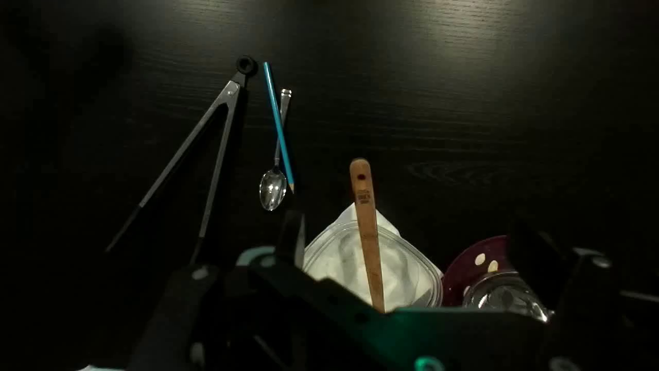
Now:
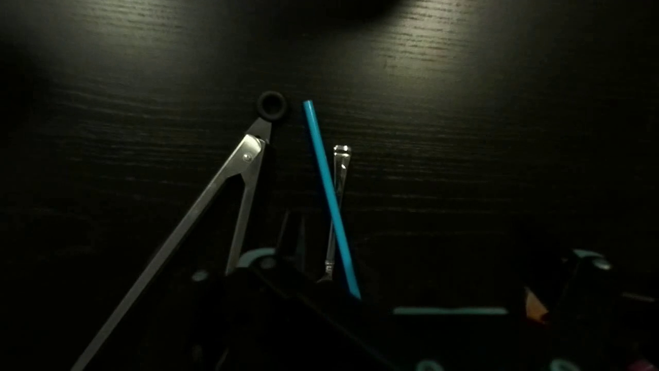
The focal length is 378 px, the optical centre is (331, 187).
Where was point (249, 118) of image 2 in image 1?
[234, 72]
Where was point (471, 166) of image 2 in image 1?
[366, 105]
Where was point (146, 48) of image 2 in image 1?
[181, 32]
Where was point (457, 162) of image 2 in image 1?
[357, 102]
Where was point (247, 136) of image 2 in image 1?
[230, 81]
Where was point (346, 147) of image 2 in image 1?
[290, 91]
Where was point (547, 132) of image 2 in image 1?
[416, 85]
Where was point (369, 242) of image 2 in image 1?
[302, 149]
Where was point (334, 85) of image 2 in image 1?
[282, 53]
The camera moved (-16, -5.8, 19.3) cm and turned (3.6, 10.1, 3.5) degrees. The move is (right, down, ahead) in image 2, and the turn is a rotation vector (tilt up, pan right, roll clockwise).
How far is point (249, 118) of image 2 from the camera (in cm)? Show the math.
In image 1: (234, 72)
Lens distortion: small
Corrected for the turn = (234, 72) rotated by (-3.6, -10.1, -3.5) degrees = (155, 99)
Shift in x = 155 - 249 = -94 px
Pixels from centre = 155 - 331 = -176 px
Depth = (focal length * move right - pixels from centre * move ahead) / shift = (378 * (-16) - (-176) * 19.3) / (-94) = (-6048 - (-3396.8)) / (-94) = -2651.2 / (-94) = 28.2 cm
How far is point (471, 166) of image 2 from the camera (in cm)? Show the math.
In image 1: (366, 105)
Lens distortion: small
Corrected for the turn = (366, 105) rotated by (-3.6, -10.1, -3.5) degrees = (295, 130)
Shift in x = 295 - 471 = -176 px
Pixels from centre = 295 - 331 = -36 px
Depth = (focal length * move right - pixels from centre * move ahead) / shift = (378 * (-16) - (-36) * 19.3) / (-176) = (-6048 - (-694.8)) / (-176) = -5353.2 / (-176) = 30.4 cm
